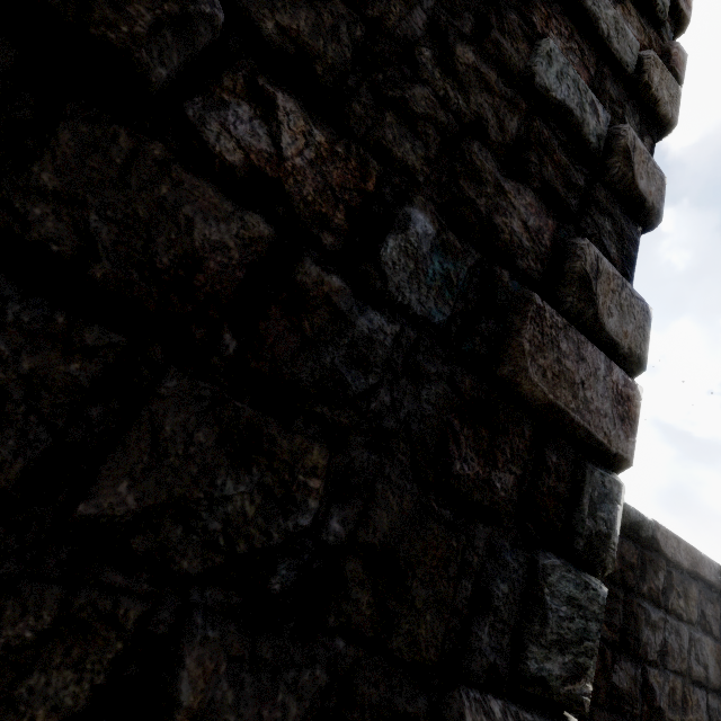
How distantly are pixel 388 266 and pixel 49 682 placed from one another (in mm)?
1114

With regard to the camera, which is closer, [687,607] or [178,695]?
[178,695]

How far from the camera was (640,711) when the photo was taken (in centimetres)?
279

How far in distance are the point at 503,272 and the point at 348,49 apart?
88cm

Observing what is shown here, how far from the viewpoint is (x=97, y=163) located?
77cm

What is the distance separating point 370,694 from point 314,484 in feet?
1.61

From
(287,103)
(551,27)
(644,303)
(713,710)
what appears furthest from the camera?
(713,710)

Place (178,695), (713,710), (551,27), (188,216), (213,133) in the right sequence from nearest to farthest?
1. (178,695)
2. (188,216)
3. (213,133)
4. (551,27)
5. (713,710)

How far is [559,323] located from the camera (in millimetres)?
1277

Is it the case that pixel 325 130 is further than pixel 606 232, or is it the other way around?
pixel 606 232

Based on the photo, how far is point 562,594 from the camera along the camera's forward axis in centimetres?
109

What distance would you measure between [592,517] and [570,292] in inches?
31.1

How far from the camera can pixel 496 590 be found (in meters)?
1.03

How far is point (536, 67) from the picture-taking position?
1553 millimetres

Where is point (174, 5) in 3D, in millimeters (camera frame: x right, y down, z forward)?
(-425, -810, 821)

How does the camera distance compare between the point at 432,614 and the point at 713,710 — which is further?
the point at 713,710

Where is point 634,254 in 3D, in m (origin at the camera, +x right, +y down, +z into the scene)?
(1.32, -0.51, 1.74)

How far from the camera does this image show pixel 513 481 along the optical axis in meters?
1.13

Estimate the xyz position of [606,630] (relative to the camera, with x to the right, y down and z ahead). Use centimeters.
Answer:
(190, 208, 278)

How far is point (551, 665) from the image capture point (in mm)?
1038

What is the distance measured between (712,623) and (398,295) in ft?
15.8

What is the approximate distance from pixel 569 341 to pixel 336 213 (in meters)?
0.93

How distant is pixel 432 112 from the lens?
1271mm
